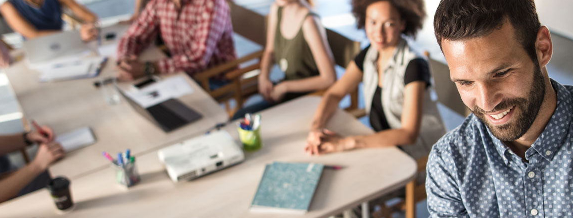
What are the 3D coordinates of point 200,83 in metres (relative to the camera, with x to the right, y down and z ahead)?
(-0.50, -0.15, 3.52)

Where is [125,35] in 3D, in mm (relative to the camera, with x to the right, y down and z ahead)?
(-976, -444, 3695)

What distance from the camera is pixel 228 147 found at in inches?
97.1

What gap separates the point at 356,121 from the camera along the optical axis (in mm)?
2702

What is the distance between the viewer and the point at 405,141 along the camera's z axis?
8.02 ft

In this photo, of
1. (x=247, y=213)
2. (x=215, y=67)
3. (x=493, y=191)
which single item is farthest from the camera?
(x=215, y=67)

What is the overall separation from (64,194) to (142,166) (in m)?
0.36

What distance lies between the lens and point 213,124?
2.76 m

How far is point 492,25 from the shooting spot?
1.10 meters

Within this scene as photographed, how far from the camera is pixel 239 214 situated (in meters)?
2.15

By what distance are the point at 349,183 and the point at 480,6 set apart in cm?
124

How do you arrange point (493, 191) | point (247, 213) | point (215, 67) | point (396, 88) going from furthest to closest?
1. point (215, 67)
2. point (396, 88)
3. point (247, 213)
4. point (493, 191)

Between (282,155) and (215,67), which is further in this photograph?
(215,67)

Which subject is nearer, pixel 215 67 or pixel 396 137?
pixel 396 137

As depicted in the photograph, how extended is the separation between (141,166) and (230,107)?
6.23 feet

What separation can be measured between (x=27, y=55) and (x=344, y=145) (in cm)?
218

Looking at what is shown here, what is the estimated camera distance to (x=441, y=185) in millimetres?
1387

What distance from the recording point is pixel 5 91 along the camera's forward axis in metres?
5.13

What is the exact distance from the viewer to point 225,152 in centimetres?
244

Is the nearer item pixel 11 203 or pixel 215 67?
pixel 11 203

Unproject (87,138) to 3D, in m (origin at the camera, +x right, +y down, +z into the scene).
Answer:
(-0.89, 0.13, 2.73)

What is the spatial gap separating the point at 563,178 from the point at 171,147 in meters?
1.66

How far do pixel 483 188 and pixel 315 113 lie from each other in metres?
1.48
